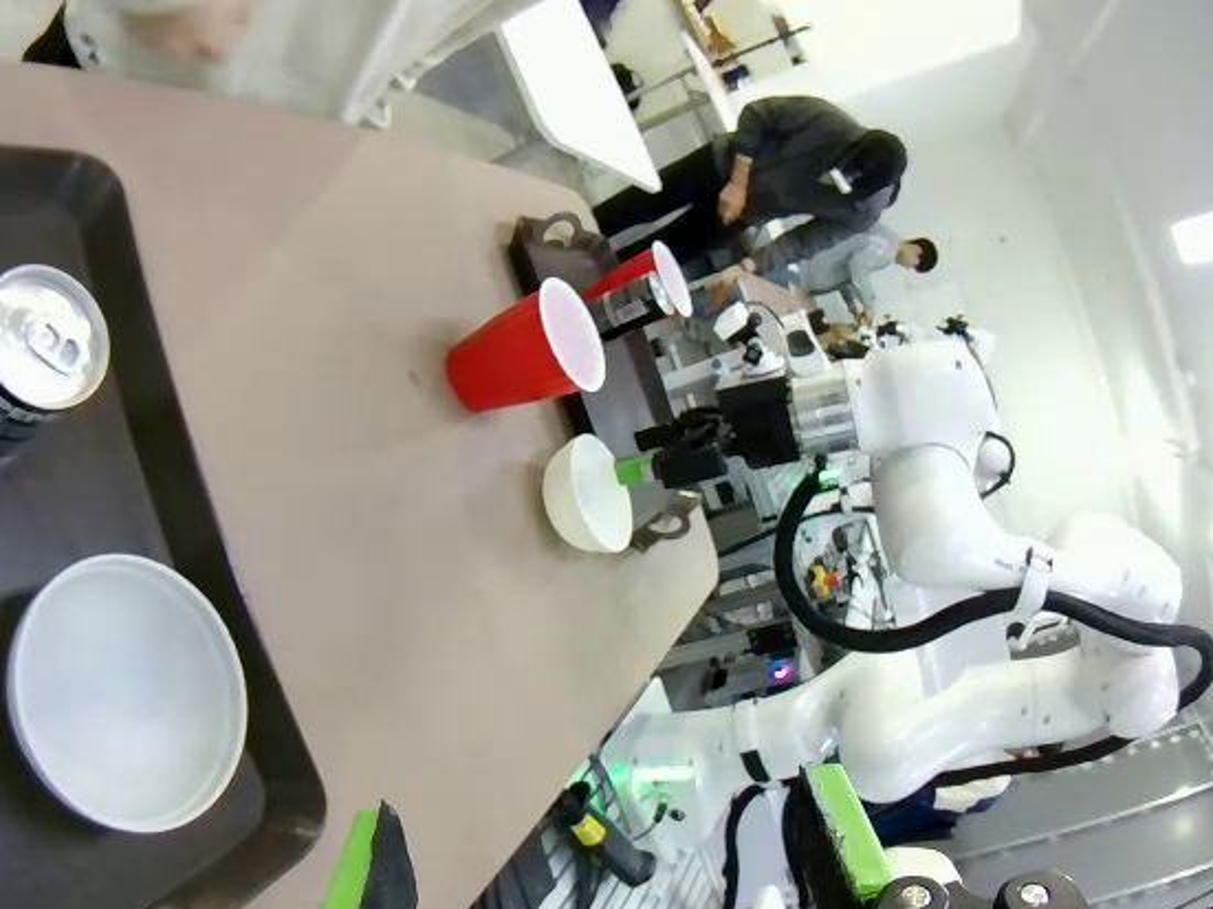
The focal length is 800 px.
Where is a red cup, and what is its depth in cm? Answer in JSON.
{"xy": [536, 351], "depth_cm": 61.7}
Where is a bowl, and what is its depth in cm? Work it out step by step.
Position in the image: (586, 498)
Opposite edges: (587, 434), (587, 551)
Apparent span = 551 - 434 = 117 px
Real span ≈ 11.3 cm
Distance = focal length × real span / apparent span = 800 × 11.3 / 117 = 77.3 cm
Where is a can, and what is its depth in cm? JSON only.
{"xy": [27, 355], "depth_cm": 20.8}
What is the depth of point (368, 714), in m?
0.496
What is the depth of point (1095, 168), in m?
3.110
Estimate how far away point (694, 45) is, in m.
3.641
